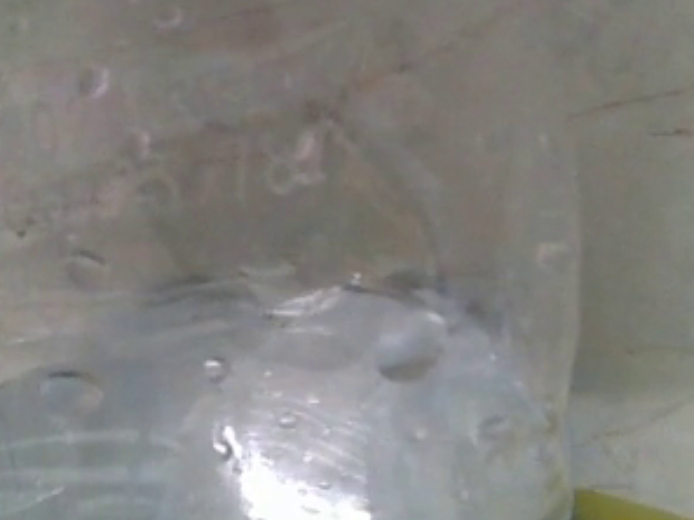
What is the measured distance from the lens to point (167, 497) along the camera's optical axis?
61 mm

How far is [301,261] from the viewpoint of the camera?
0.067 m

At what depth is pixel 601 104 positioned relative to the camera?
96 mm

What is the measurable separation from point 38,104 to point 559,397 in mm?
69

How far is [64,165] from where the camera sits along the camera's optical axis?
64 mm

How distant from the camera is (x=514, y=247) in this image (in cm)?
10.1

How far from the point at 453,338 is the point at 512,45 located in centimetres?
3.8

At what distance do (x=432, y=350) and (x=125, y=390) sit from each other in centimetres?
2.2

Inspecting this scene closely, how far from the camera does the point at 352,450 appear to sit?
64 mm

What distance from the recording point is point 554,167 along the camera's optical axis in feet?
0.324

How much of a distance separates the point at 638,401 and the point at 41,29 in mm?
79

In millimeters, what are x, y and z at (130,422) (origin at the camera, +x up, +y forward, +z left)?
(-11, 62, 15)

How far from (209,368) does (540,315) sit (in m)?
0.052

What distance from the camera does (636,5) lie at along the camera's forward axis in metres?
0.091

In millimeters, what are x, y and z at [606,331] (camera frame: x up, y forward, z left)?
(-8, 107, -29)

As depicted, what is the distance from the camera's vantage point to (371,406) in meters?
0.065

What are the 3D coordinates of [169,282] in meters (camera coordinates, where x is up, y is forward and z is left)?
(-0.002, 0.064, 0.013)
